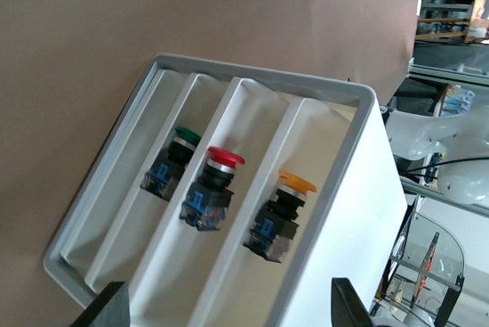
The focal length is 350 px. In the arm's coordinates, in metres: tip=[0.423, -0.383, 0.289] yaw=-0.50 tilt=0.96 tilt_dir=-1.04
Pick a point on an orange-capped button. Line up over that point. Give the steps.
Orange-capped button: pixel (280, 210)
Where the gripper would land: (2, 131)
Gap right in the picture ≈ 0.124 m
Gap up in the picture ≈ -0.061 m
Picture right, in the arm's axes = (cos(yaw), sin(yaw)) = (cos(-0.50), sin(-0.50)) = (0.878, -0.479)
Picture up, in the arm's axes = (-sin(yaw), cos(yaw)) = (0.479, 0.878)
Move = gap right · picture right + gap up · picture up = 0.124 · (0.878, -0.479) + (-0.061) · (0.479, 0.878) = (0.080, -0.113) m
New position = tip + move = (0.423, -0.383) + (0.080, -0.113) = (0.503, -0.496) m
Distance to move = √(0.080² + (-0.113)²) = 0.138 m
Lined up before moving (within 0.02 m)? 0.138 ≥ 0.02, so no
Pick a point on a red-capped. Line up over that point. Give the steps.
Red-capped: pixel (210, 188)
Where the gripper would land: (2, 131)
Gap right in the picture ≈ 0.101 m
Gap up in the picture ≈ -0.050 m
Picture right, in the arm's axes = (cos(yaw), sin(yaw)) = (cos(-0.50), sin(-0.50)) = (0.878, -0.479)
Picture up, in the arm's axes = (-sin(yaw), cos(yaw)) = (0.479, 0.878)
Move = gap right · picture right + gap up · picture up = 0.101 · (0.878, -0.479) + (-0.050) · (0.479, 0.878) = (0.065, -0.092) m
New position = tip + move = (0.423, -0.383) + (0.065, -0.092) = (0.488, -0.475) m
Distance to move = √(0.065² + (-0.092)²) = 0.113 m
Lined up before moving (within 0.02 m)? 0.113 ≥ 0.02, so no
